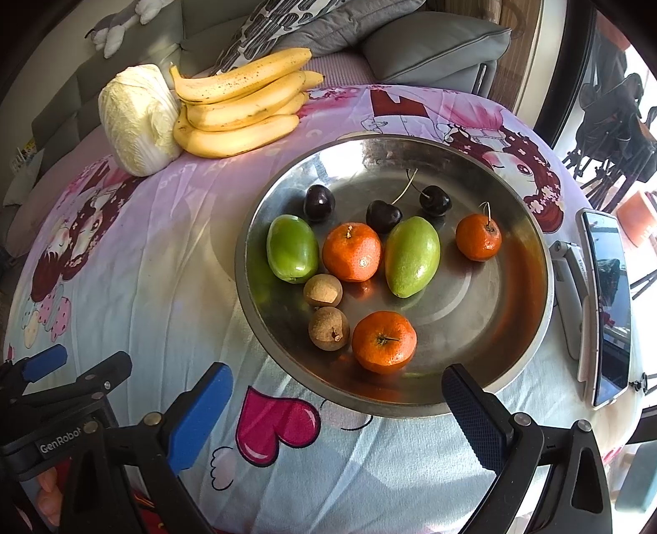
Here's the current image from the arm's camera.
Please give distance of the surface at (x=204, y=159) from the surface at (x=315, y=116). Report lengths in millimetres. Roughly is fine. Tell me briefly. Answer: Straight line: 163 millimeters.
Which one is closer to the lens, the surface at (x=121, y=238) or the surface at (x=293, y=300), in this image? Tell me briefly. Answer: The surface at (x=293, y=300), I think.
Tell me the distance between the surface at (x=418, y=263) and the surface at (x=247, y=222). Report lengths in millimetres. Roughly is fine. Tell me briefly. Answer: Looks like 123 millimeters.
distance the surface at (x=374, y=436) and the surface at (x=121, y=238)
Report lengths in millimetres. Roughly is fine. Tell me briefly. Answer: Just about 335 millimeters.
Which is nearer to us in this shot, the surface at (x=418, y=263) or the surface at (x=315, y=116)? Answer in a sentence. Answer: The closer one is the surface at (x=418, y=263).
Out of the surface at (x=204, y=159) and the surface at (x=247, y=222), which is closer in? Tell me briefly. Answer: The surface at (x=247, y=222).
distance from camera to the surface at (x=374, y=436)? Report lengths in millimetres. Roughly is fine. Answer in a sentence. Answer: Its depth is about 123 millimeters.
